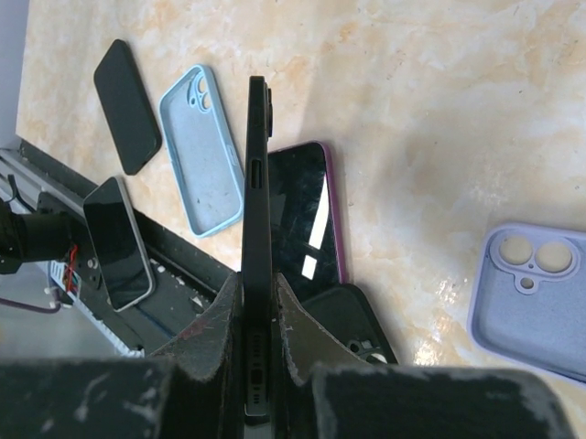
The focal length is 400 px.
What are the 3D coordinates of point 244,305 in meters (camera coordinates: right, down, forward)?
(-0.013, 0.024, 0.109)

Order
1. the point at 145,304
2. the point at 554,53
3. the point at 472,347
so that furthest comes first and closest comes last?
1. the point at 145,304
2. the point at 472,347
3. the point at 554,53

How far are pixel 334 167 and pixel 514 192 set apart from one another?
0.116 m

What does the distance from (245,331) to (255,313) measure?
0.017m

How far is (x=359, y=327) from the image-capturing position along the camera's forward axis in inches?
10.56

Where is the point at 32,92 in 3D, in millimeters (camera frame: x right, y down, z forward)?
(-409, -199, 594)

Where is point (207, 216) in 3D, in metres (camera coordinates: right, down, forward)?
(-0.081, -0.003, 0.368)

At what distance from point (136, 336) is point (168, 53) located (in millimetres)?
305

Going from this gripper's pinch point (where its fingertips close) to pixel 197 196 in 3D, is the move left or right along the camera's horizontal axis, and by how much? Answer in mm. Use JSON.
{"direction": "left", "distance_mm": 79}

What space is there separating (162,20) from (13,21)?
41.9cm

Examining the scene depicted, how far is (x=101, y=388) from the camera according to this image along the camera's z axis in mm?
31

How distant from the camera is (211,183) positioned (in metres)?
0.364

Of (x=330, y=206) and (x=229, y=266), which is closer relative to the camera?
(x=330, y=206)

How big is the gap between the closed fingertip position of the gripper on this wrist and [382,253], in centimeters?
14.5

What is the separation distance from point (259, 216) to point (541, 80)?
188 millimetres

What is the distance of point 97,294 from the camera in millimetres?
478

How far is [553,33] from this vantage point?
0.707 feet

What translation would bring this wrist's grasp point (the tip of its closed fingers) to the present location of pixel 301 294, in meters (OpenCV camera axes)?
(0.019, 0.035, 0.153)

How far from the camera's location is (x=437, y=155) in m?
0.251

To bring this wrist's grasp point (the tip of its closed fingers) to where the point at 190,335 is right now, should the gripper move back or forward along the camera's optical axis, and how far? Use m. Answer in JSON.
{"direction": "back", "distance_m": 0.063}

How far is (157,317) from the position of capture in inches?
16.38

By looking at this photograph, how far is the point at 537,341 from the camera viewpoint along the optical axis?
219 mm

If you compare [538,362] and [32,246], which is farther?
[32,246]

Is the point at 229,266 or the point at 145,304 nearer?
the point at 229,266

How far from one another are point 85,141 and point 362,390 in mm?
556

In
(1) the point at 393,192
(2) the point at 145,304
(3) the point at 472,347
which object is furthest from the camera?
(2) the point at 145,304

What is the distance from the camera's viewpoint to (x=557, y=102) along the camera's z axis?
0.216 metres
